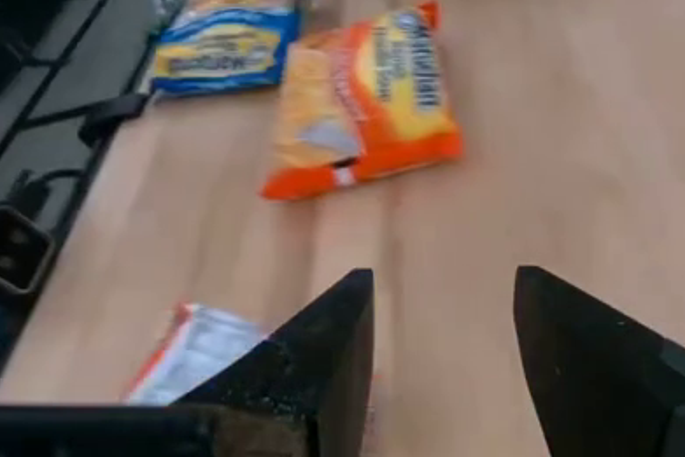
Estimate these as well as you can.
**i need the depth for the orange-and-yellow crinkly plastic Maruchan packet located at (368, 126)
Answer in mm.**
About 312 mm.

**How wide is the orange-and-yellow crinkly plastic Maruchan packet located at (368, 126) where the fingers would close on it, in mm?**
100 mm or so.

